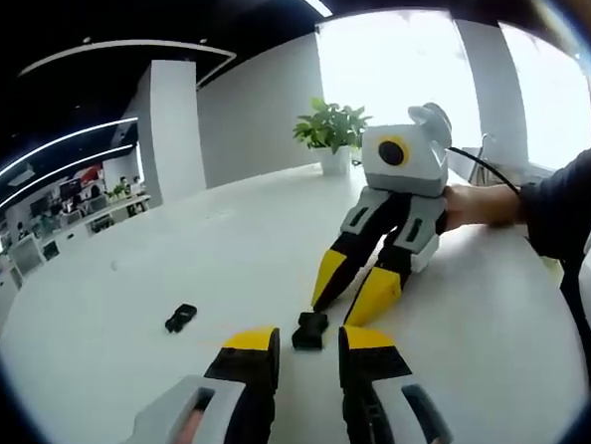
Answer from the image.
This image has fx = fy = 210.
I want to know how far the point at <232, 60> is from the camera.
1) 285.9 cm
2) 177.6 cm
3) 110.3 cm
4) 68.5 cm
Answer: 1) 285.9 cm
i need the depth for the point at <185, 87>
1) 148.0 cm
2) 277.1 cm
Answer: 2) 277.1 cm
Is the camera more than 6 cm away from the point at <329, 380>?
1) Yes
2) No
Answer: 1) Yes
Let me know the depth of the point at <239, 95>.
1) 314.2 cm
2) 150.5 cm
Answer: 1) 314.2 cm
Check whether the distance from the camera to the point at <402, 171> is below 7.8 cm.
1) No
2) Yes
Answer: 1) No
